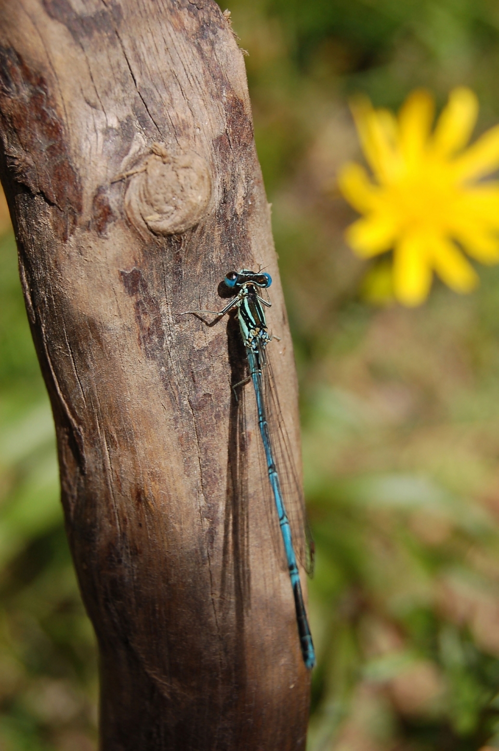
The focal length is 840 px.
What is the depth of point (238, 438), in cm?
7.7
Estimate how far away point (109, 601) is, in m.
0.079
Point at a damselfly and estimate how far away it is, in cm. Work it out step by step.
Location: (258, 377)
Edges: (243, 269), (309, 668)
Size in the image = √((309 − 243)² + (668 − 269)²) = 404 px
True size ≈ 3.9 cm
Depth = focal length × true size ÷ size in the image = 840 × 3.9 ÷ 404 = 8.1 cm
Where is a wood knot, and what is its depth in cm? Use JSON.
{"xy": [167, 192], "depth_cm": 6.6}
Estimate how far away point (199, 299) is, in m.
0.072
